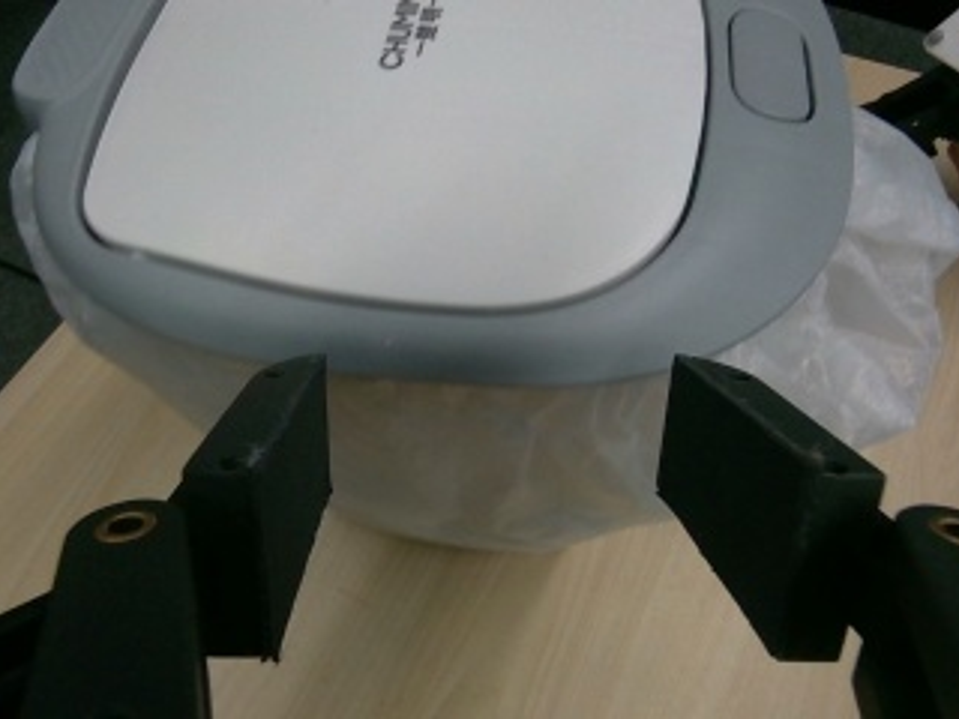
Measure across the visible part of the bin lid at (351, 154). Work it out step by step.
True size ≈ 14.4 cm
Edge pixels: (97, 154), (696, 154)
Apparent size = 696 - 97 = 599 px
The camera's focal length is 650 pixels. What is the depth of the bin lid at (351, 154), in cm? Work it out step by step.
Distance = focal length × true size / apparent size = 650 × 14.4 / 599 = 15.6 cm
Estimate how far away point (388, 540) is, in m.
0.36
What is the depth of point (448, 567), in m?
0.35
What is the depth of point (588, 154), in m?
0.15
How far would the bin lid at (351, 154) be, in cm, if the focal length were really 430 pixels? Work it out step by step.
Distance = focal length × true size / apparent size = 430 × 14.4 / 599 = 10.3 cm
